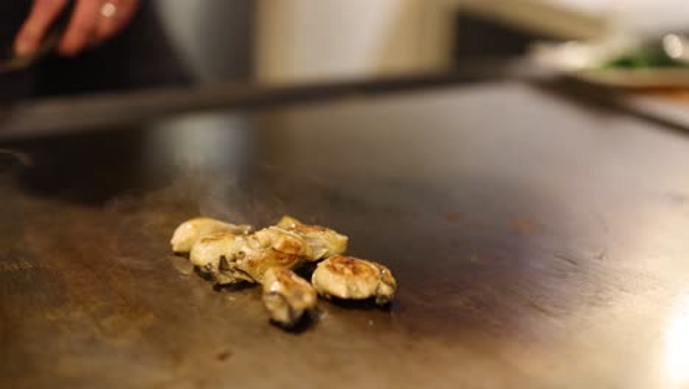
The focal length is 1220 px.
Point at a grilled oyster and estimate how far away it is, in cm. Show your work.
Location: (248, 254)
Edges: (192, 260), (308, 248)
Size in pixels = √((308 - 192)² + (260 - 248)²) = 117 px
Actual size ≈ 6.5 cm
Distance = focal length × actual size / size in pixels = 1220 × 6.5 / 117 = 67.8 cm
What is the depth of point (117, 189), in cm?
81.5
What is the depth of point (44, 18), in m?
0.874
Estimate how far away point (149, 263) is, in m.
0.703
